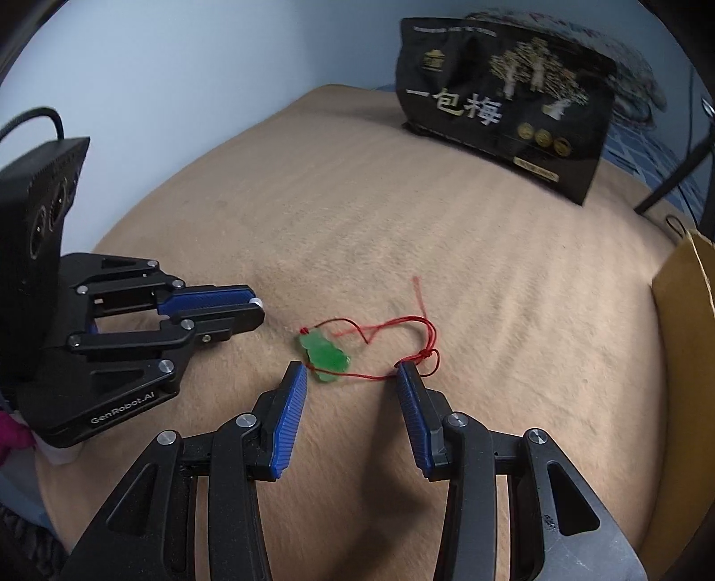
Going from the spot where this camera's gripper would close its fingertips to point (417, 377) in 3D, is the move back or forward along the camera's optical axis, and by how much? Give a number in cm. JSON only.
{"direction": "back", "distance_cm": 2.6}

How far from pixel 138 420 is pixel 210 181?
265mm

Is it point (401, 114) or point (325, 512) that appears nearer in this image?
point (325, 512)

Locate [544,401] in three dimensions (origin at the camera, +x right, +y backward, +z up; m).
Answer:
(0.092, -0.101, -0.050)

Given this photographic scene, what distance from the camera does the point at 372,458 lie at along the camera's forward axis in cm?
10.2

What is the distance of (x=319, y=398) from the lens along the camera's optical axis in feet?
0.40

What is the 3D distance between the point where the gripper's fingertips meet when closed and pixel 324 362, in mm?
15

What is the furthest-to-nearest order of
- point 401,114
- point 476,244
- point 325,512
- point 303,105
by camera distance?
point 303,105 > point 401,114 > point 476,244 > point 325,512

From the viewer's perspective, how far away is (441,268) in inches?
6.16

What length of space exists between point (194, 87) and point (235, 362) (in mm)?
412

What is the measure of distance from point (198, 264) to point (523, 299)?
0.23 meters

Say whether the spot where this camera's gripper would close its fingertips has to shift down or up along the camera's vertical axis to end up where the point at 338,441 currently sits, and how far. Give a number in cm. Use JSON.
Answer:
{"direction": "down", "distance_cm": 2.7}

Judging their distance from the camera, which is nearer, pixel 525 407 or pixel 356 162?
pixel 525 407

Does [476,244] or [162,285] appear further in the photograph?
[476,244]

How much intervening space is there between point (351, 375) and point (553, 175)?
0.24 m

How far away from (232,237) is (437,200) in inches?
6.43

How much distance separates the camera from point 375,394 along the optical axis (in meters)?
0.12

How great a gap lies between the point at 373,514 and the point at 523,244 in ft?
0.59

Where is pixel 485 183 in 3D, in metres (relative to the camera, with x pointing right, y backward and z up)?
(0.117, -0.205, 0.099)

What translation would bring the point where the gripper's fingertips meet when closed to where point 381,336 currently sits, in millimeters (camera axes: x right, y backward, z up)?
(14, -7, 17)

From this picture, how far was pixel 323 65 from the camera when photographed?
40.1cm

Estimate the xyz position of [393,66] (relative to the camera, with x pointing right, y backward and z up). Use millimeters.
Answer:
(108, -520, 597)

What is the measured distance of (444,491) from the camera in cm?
8.8

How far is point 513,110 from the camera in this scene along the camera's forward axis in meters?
0.18

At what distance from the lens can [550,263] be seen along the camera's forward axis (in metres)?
0.15

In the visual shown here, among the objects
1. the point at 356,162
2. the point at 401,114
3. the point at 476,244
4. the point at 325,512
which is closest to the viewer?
the point at 325,512

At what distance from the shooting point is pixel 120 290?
0.368 ft
